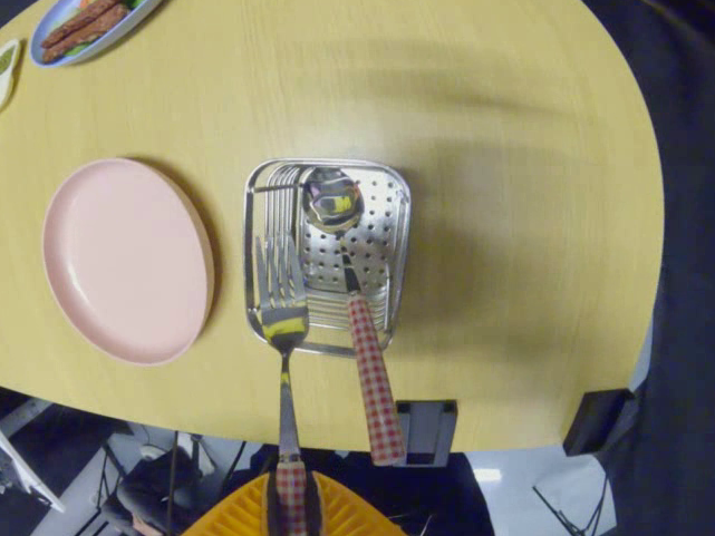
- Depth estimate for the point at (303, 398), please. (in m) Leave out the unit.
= 0.299
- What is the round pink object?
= A plate
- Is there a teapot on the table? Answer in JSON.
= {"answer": "no"}
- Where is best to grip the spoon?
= By its checked handle
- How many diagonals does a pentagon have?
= A pentagon has five diagonals.
